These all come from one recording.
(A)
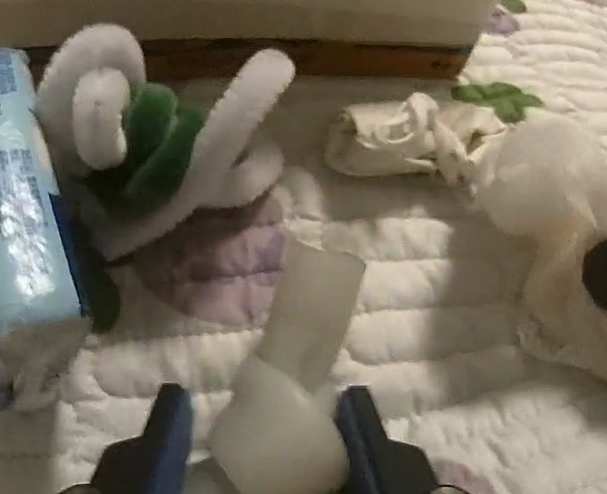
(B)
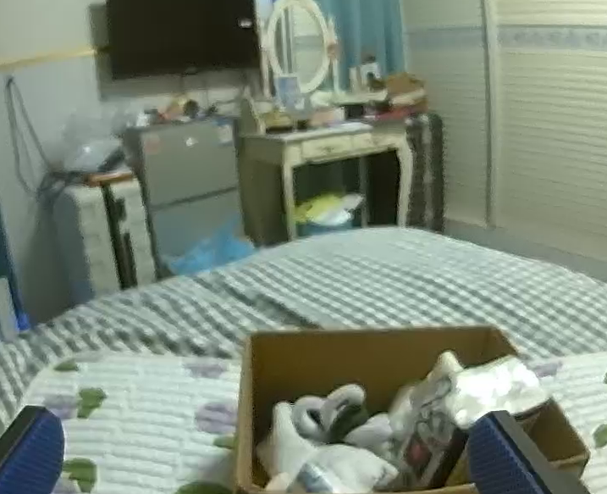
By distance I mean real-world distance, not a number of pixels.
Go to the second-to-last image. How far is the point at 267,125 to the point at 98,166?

7.5 cm.

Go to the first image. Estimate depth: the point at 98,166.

10.6 cm.

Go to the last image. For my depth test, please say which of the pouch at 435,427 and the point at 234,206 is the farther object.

The point at 234,206.

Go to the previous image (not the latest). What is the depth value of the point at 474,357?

13.5 cm.

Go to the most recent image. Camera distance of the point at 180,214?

198.1 cm.

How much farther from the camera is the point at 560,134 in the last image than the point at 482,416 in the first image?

214.0 cm.

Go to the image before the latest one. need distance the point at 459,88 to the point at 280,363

14.9 cm.

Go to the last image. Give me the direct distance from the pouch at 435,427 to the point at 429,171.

251.0 cm.

